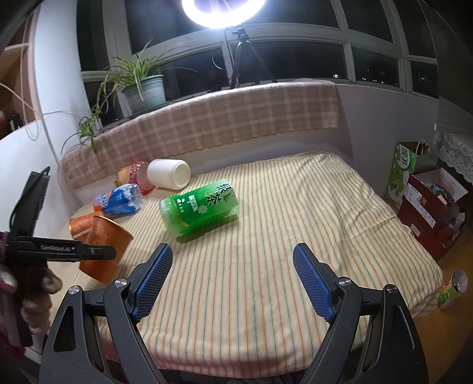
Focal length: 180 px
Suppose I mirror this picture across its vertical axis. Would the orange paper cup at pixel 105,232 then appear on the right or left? right
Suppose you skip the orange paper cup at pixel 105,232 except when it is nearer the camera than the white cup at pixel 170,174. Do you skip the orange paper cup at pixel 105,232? no
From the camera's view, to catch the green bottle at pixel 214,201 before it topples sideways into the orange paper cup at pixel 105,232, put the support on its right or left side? left
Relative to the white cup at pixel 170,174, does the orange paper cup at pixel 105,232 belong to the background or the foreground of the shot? the foreground
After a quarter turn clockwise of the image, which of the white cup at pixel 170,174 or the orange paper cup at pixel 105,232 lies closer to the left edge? the orange paper cup
